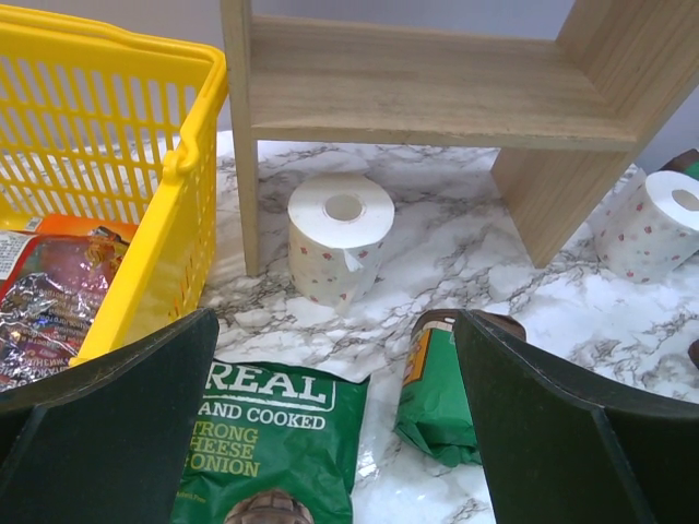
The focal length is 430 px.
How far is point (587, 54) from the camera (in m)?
0.478
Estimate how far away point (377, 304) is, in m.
0.518
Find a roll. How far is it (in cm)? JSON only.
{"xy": [341, 212], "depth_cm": 45.6}
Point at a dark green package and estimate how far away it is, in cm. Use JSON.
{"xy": [275, 444], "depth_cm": 37.0}
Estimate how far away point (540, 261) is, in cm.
57.9
